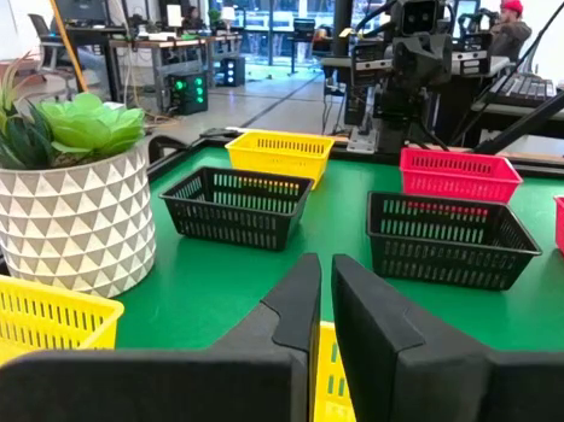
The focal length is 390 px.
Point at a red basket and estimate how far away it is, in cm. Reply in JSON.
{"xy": [469, 181], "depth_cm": 50.2}
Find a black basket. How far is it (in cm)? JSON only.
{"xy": [445, 251], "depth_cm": 36.3}
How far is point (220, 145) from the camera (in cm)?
76.0
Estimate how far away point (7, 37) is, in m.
3.874
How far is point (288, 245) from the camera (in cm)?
44.4
